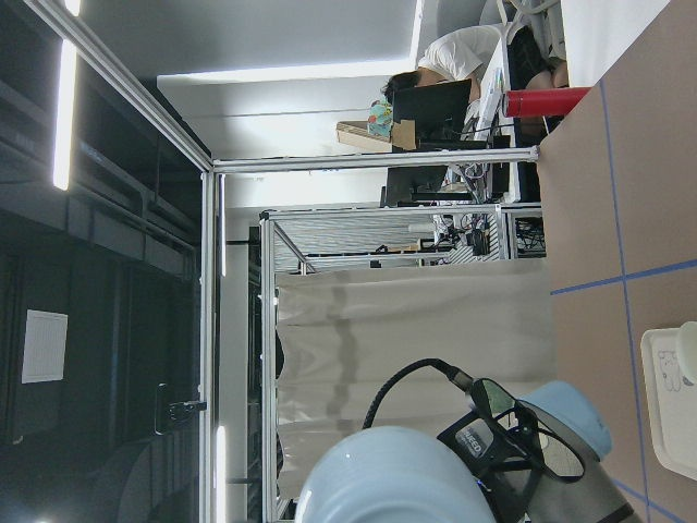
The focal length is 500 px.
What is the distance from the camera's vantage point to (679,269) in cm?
77.3

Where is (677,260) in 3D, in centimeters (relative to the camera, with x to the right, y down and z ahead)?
(50.6, 0.2, 77.5)

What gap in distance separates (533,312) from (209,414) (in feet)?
3.999

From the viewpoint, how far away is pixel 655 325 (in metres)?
0.845

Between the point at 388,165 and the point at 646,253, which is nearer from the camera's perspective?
the point at 646,253

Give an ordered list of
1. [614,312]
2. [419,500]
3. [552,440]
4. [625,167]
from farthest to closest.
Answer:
[614,312]
[625,167]
[552,440]
[419,500]

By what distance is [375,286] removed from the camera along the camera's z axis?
1946 mm

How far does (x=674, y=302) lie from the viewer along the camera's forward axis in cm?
78.5

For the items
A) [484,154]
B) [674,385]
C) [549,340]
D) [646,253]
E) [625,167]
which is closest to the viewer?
[674,385]

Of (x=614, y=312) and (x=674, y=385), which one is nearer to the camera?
(x=674, y=385)

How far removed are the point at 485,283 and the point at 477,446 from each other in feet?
5.159

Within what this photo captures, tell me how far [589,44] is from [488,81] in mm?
1094

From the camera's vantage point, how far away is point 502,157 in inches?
53.71

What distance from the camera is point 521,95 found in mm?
1239

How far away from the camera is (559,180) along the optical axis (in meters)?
1.239

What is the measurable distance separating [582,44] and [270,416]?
156.0cm

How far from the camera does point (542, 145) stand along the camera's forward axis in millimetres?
1341

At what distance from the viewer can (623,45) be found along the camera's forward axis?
3.615 feet

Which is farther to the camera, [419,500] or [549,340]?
[549,340]

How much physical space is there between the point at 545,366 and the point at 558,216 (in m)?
0.817

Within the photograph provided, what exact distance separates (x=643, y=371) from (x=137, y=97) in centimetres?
104.7

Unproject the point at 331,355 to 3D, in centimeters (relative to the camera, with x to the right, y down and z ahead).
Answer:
(-7.0, 36.7, 192.9)

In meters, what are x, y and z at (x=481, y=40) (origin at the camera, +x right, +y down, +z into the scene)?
(0.681, -1.129, 2.595)
